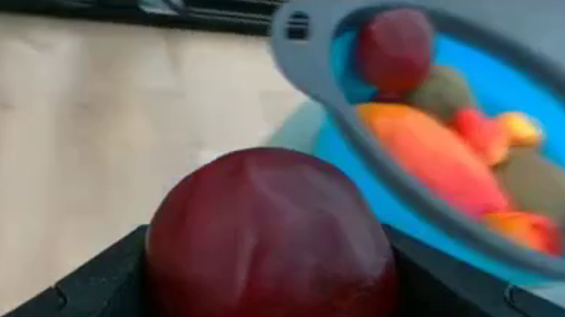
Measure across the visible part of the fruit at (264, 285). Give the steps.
Actual size ≈ 4.4 cm
Endpoints: (146, 276), (397, 297)
Apparent size = √((397 - 146)² + (297 - 276)²) = 252 px
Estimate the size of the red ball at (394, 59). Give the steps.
Actual size ≈ 4.8 cm
Endpoints: (394, 9), (394, 95)
Apparent size = 95 - 9 = 86 px
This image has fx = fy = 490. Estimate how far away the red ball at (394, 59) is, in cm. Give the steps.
Depth = focal length · actual size / apparent size = 490 · 4.8 / 86 = 27.3 cm
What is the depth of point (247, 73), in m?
0.619
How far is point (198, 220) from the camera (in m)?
0.084
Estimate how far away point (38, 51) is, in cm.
54.2
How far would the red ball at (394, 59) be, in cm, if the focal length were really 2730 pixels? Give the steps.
Depth = focal length · actual size / apparent size = 2730 · 4.8 / 86 = 152.4 cm
